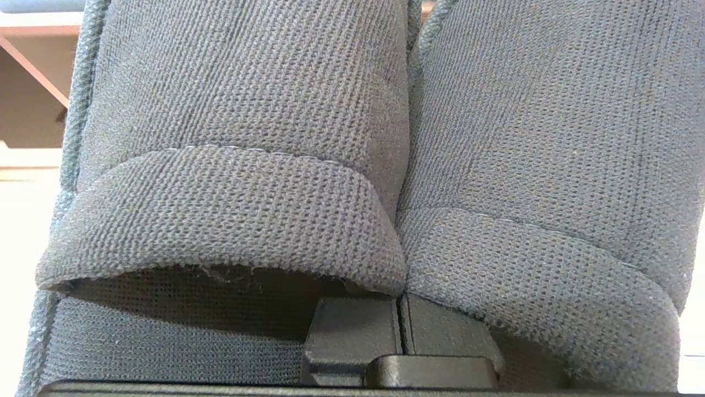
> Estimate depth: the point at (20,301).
About 75.0 centimeters
